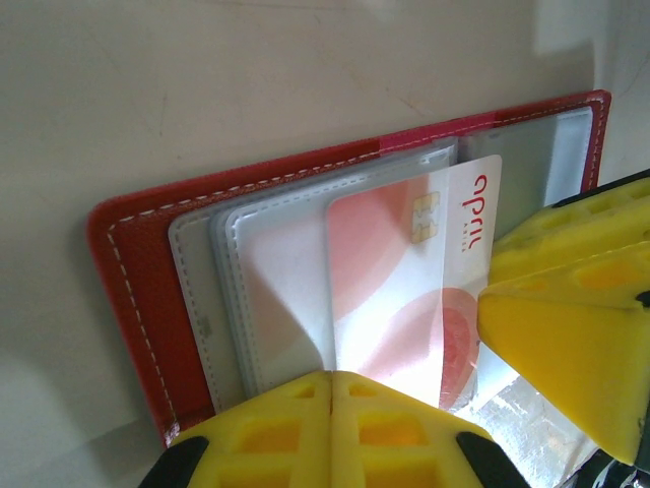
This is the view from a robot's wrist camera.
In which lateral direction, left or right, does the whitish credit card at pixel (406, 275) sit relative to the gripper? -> Right.
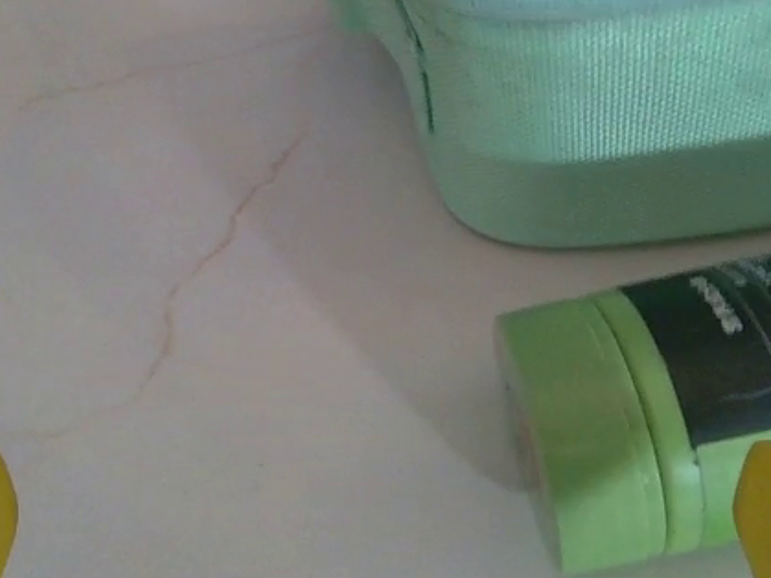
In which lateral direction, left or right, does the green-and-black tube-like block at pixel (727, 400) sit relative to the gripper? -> Right.
